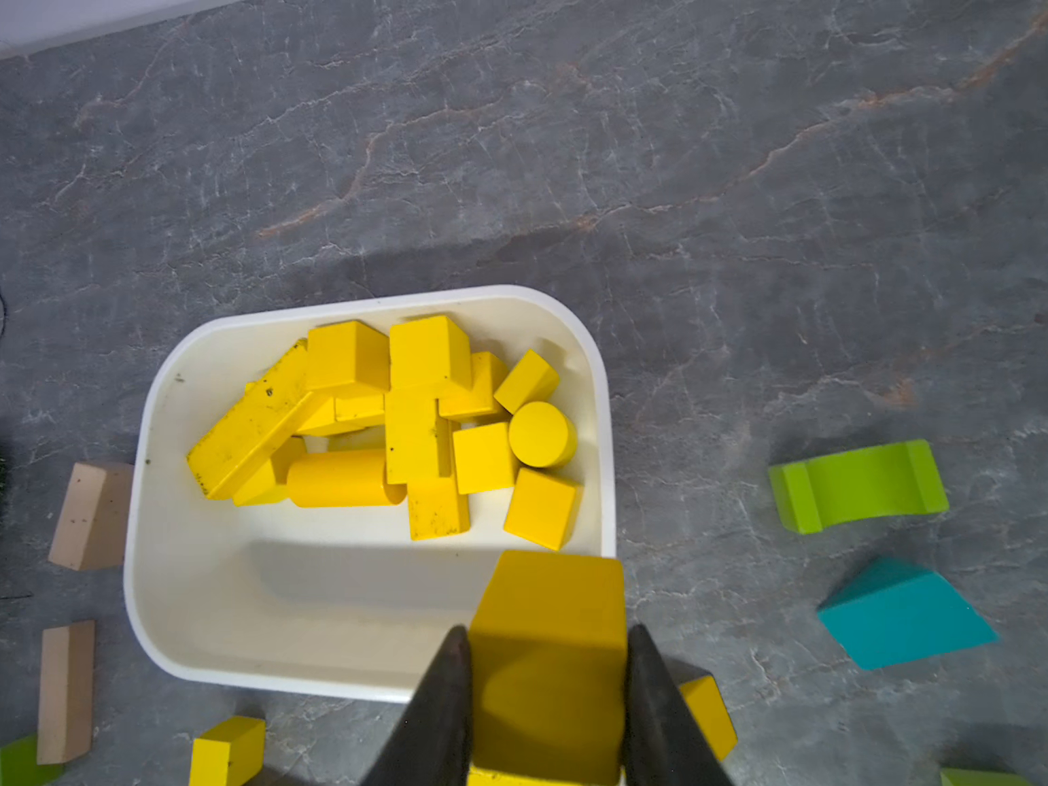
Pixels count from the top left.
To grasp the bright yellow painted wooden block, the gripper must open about 0.028 meters.
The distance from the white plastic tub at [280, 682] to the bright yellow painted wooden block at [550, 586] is 0.171 meters.
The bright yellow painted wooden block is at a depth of 0.098 meters.
